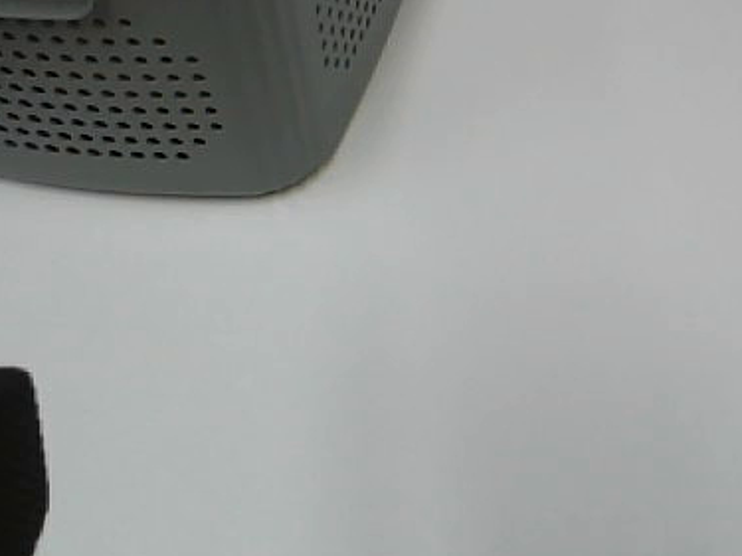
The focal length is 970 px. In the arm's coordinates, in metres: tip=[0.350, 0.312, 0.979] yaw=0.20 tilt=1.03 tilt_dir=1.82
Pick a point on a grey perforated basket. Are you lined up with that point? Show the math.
Grey perforated basket: pixel (157, 42)
Going straight down, the gripper lands: below the picture
Offset right in the picture ~ -0.113 m
Offset up in the picture ~ 0.225 m
Picture right, in the arm's axes = (cos(yaw), sin(yaw)) = (cos(0.20), sin(0.20)) = (0.980, 0.199)
Picture up, in the arm's axes = (-sin(yaw), cos(yaw)) = (-0.199, 0.980)
Move = offset right * picture right + offset up * picture up = -0.113 * (0.980, 0.199) + 0.225 * (-0.199, 0.980) = (-0.156, 0.198) m
New position = tip + move = (0.350, 0.312) + (-0.156, 0.198) = (0.194, 0.510) m
Length of the move = sqrt((-0.156)**2 + 0.198**2) = 0.252 m
Lined up (within 0.02 m)? 0.252 >= 0.02, so no
